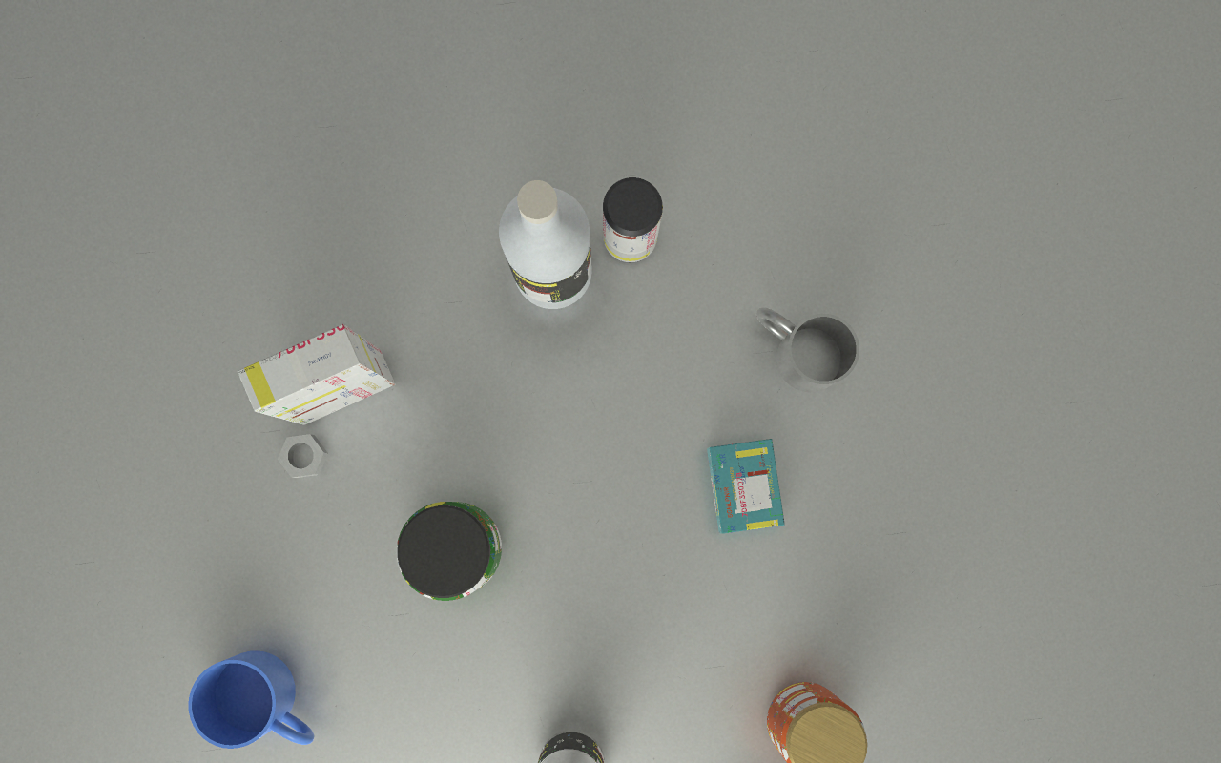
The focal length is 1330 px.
Prompt: How far from the camera would you say the can seen at (631, 218) is, in cm? Leave out the unit.
Response: 117

Prompt: What's the camera depth reading for the jar seen at (816, 726), in cm? Leave out the unit.
Response: 114

Prompt: How far is it from the can seen at (631, 218) over to the box seen at (745, 486), in cm? Leave out the unit.
Response: 28

Prompt: The box seen at (745, 486) vs the bottle seen at (547, 245): is the first one farther from the camera?
Response: Yes

